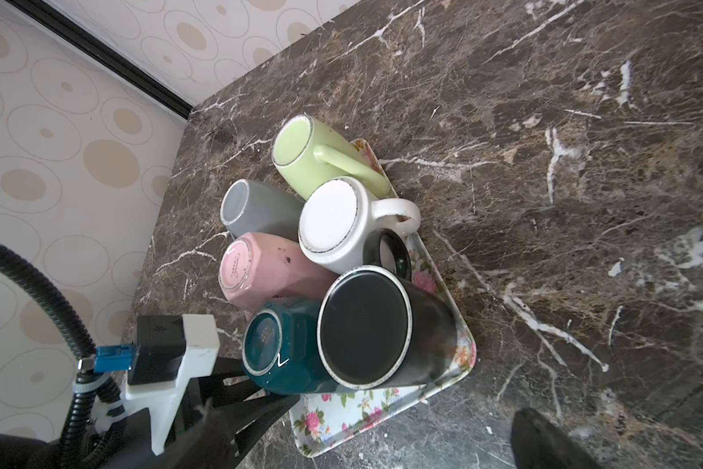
Between the tray at pixel (362, 421) and the black mug at pixel (364, 327), the one farther from the gripper's fingertips is the tray.
The answer for where the tray at pixel (362, 421) is vertically in the image relative to the pink mug at pixel (262, 270) is down.
Side of the gripper the pink mug at pixel (262, 270) is on (as seen in the image): left
